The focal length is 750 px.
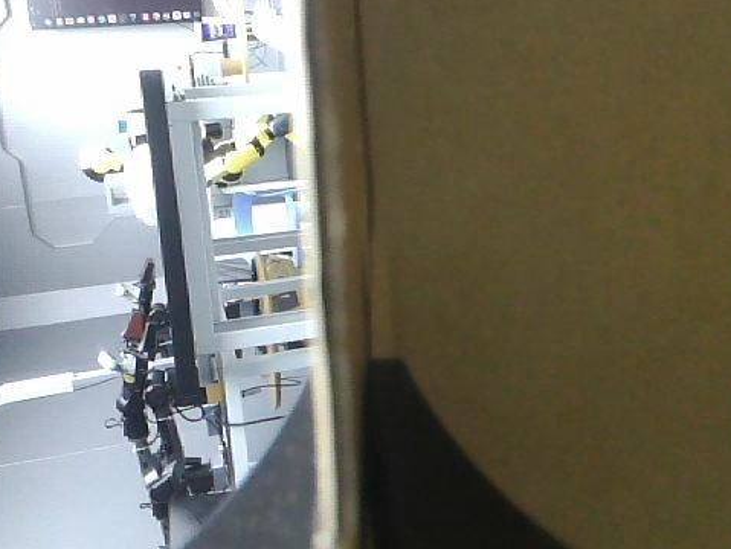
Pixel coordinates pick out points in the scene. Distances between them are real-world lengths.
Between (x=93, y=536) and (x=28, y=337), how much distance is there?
2.306 meters

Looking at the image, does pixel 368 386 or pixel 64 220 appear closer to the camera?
pixel 368 386

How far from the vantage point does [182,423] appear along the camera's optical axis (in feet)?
7.286

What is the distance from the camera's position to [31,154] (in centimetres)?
554.7

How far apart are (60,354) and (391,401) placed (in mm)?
5845

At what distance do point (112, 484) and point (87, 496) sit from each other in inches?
5.55

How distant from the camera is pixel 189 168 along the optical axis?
1.729m

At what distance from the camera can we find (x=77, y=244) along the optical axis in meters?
5.886

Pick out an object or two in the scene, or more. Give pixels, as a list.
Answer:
- board [598, 119]

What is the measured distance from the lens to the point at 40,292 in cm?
590.9

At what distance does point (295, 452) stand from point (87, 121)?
6.019 metres

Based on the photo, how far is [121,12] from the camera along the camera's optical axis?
539.5 cm

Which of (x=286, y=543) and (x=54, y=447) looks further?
(x=54, y=447)

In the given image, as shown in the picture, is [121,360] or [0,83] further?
[0,83]

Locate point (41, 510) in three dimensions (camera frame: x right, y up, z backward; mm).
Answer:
(-1683, -1222, -4030)

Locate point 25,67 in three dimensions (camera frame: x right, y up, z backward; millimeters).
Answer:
(-2451, 1492, -5336)

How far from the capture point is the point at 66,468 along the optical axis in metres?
4.317

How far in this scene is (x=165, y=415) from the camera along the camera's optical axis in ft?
6.738
